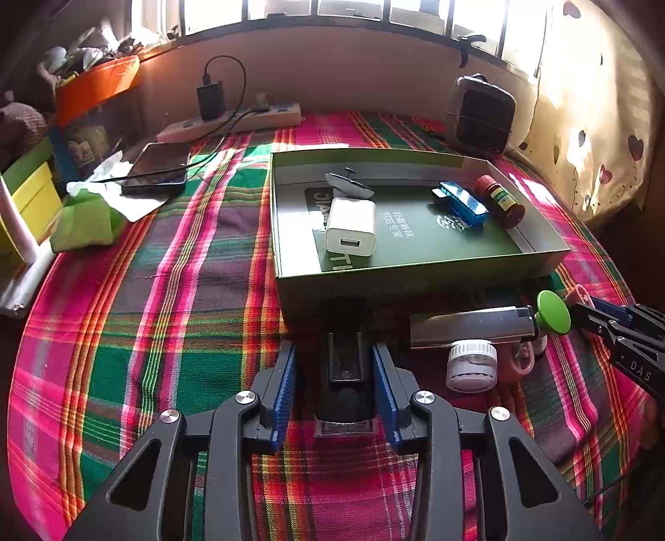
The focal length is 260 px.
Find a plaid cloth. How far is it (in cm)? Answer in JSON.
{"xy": [149, 323], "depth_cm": 13.4}
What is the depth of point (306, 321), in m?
0.14
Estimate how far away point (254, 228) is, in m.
0.19
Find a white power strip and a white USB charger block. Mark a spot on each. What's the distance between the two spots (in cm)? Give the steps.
White power strip: pixel (280, 115), depth ≈ 34.4 cm
White USB charger block: pixel (352, 218), depth ≈ 16.6 cm
Difference across the image ≈ 24.6 cm
Depth difference = 34.4 − 16.6 = 17.8 cm
Straight-line distance = √(difference across the image² + depth difference²) = √(24.6² + 17.8²) = 30.4 cm
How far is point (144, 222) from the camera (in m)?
0.20
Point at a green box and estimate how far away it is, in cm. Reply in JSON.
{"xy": [428, 252], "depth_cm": 18.1}
